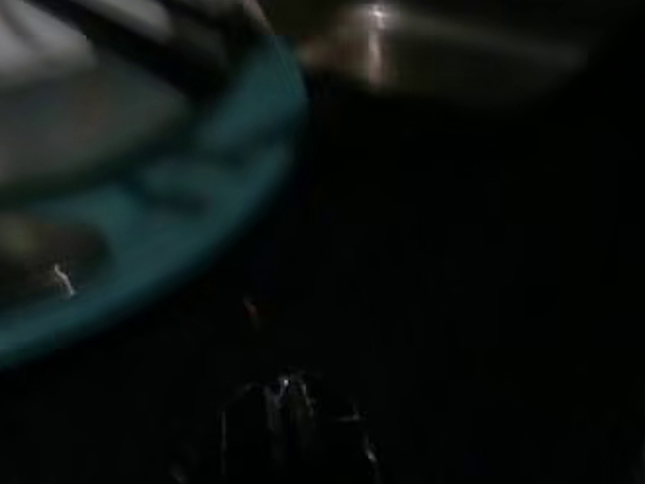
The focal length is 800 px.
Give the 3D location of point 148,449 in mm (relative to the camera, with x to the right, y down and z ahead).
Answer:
(-35, 42, 157)

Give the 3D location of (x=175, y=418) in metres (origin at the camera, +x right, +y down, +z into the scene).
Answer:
(-0.031, 0.037, 0.164)

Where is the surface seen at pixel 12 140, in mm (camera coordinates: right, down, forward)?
(-74, -25, 185)

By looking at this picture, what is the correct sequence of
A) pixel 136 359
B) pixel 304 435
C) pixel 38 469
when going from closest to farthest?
pixel 304 435
pixel 38 469
pixel 136 359

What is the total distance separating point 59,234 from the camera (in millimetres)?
193

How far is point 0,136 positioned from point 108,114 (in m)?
0.027

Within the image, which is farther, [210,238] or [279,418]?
[210,238]

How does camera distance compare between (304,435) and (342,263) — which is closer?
(304,435)

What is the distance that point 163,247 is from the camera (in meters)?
0.189

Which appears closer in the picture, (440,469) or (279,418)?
(279,418)

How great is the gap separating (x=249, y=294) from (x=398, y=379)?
0.144 ft

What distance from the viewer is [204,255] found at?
187mm

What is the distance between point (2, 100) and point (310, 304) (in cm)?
8.6

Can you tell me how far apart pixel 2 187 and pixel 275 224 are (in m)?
0.073

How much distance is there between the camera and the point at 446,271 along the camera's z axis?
0.204 metres

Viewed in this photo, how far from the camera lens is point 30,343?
0.160 metres

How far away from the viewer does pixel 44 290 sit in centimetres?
17.7

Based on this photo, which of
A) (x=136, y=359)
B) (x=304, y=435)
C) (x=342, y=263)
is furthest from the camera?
(x=342, y=263)

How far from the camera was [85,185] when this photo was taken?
21.1cm

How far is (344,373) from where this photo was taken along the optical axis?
17.6 centimetres

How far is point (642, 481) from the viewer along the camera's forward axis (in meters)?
0.156

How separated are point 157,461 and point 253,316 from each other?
47mm

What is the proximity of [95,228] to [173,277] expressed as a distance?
0.031 metres
